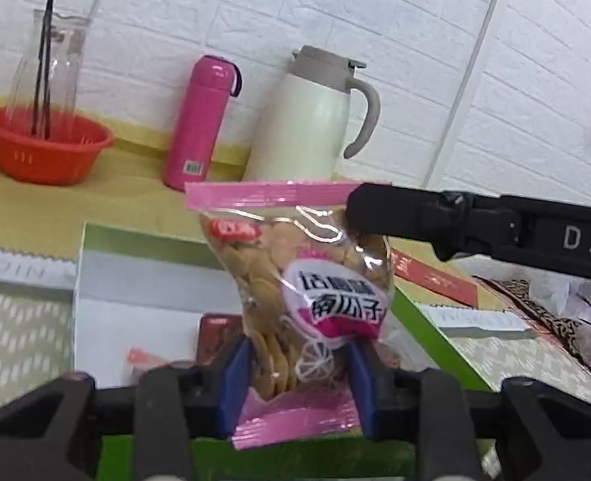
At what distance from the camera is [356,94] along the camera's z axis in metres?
0.81

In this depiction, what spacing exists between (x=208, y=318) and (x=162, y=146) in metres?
0.43

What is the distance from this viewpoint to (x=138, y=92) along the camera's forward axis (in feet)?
2.31

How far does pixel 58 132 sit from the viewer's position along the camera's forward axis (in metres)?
0.57

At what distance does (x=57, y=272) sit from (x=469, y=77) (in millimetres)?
802

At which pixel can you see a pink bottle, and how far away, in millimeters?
[200, 122], 683 millimeters

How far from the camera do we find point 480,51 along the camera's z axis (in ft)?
2.83

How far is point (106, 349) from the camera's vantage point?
1.106 ft

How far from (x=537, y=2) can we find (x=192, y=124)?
0.74 meters

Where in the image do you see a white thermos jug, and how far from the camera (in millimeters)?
(314, 116), 697 millimeters

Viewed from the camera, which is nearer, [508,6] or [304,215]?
[304,215]

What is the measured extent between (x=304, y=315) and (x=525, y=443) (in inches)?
3.19

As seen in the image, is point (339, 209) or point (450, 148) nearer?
point (339, 209)

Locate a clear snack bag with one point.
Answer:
(311, 294)

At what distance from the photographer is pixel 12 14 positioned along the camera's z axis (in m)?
0.58

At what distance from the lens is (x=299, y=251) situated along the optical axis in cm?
15.2

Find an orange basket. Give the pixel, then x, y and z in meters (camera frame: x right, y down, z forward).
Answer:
[48,149], at (-0.289, -0.104, 0.522)

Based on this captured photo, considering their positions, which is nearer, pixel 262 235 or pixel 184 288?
pixel 262 235

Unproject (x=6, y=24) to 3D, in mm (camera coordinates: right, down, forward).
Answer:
(-423, -308, 581)

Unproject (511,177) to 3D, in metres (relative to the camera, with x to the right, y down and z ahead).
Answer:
(0.482, -0.139, 1.028)

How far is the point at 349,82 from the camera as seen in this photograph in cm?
69.5
